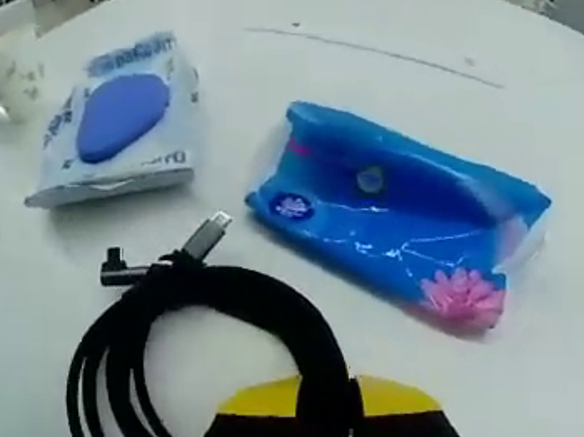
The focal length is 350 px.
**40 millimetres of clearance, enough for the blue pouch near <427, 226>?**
no

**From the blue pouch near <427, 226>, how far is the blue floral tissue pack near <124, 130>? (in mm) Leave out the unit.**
199

